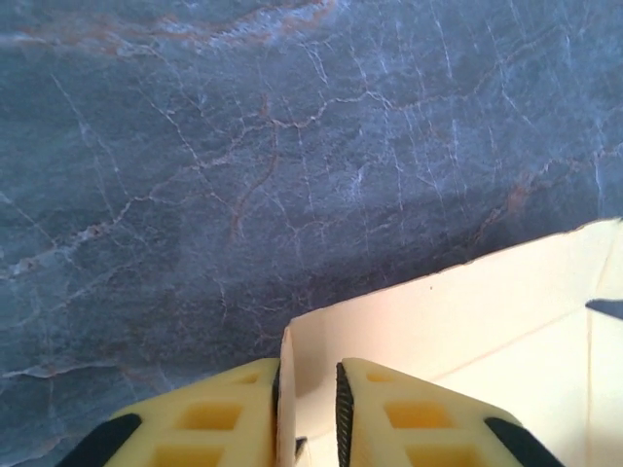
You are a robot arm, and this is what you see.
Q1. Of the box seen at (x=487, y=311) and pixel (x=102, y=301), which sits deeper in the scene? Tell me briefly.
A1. The box seen at (x=487, y=311), I'd say.

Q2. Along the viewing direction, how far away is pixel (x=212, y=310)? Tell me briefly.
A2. Somewhere near 0.110 m.

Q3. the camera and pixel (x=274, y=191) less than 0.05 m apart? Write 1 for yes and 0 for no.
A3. 0

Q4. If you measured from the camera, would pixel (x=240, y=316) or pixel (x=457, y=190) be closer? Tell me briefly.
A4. Pixel (x=240, y=316) is closer to the camera.

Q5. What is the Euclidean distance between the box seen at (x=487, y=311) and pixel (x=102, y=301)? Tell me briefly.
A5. I'd say 0.130 m.

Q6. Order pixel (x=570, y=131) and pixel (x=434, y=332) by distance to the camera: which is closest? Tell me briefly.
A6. Pretty sure it's pixel (x=434, y=332).

